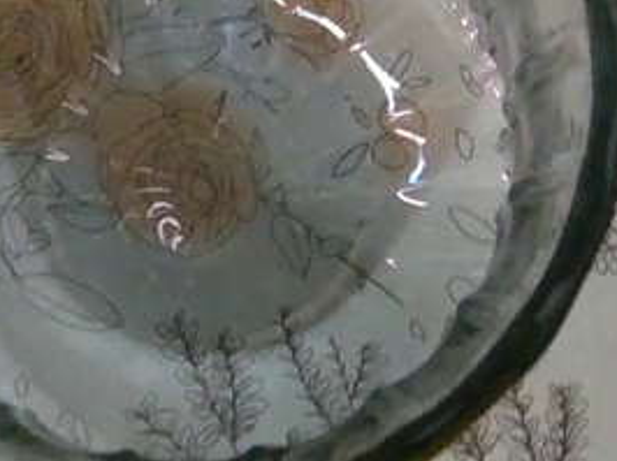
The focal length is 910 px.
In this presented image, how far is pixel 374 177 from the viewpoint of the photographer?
16.9 cm

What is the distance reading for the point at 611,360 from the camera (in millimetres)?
171

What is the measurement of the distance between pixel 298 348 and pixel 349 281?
0.015m

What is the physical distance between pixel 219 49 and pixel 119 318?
0.053m

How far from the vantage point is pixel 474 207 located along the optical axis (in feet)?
0.559

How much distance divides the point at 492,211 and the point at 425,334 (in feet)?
0.083

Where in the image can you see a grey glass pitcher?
(175,103)

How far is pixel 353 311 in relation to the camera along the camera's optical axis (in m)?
0.168

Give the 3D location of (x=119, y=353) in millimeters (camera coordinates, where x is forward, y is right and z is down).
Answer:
(164, -35, 23)

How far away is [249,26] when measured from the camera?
169mm

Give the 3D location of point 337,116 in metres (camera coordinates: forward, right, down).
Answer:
(0.169, 0.005, -0.021)

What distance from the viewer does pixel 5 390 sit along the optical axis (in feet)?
0.533

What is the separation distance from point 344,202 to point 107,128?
46 millimetres

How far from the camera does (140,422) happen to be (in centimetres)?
16.4

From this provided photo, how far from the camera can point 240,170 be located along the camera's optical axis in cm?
16.8
